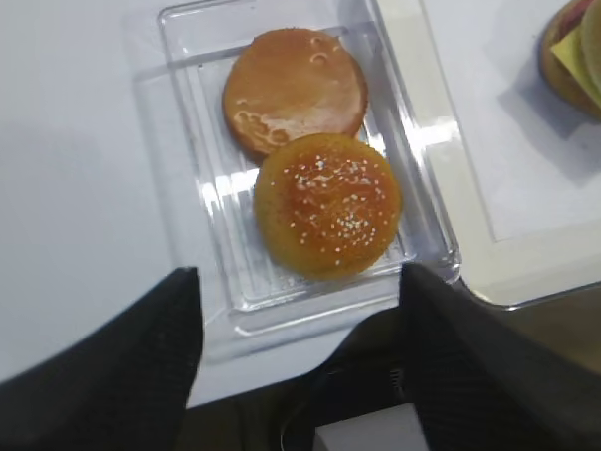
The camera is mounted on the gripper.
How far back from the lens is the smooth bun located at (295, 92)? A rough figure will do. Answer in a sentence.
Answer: Seen from the camera, the smooth bun located at (295, 92) lies at a depth of 32 centimeters.
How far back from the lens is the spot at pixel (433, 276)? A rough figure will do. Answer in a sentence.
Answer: Seen from the camera, the spot at pixel (433, 276) lies at a depth of 11 centimeters.
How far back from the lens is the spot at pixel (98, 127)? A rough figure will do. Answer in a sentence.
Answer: Seen from the camera, the spot at pixel (98, 127) lies at a depth of 33 centimeters.
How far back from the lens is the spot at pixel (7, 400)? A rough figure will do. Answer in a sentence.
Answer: Seen from the camera, the spot at pixel (7, 400) lies at a depth of 6 centimeters.
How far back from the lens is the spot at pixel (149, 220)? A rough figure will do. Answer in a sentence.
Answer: Seen from the camera, the spot at pixel (149, 220) lies at a depth of 32 centimeters.
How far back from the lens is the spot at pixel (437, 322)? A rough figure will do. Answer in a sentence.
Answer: Seen from the camera, the spot at pixel (437, 322) lies at a depth of 9 centimeters.
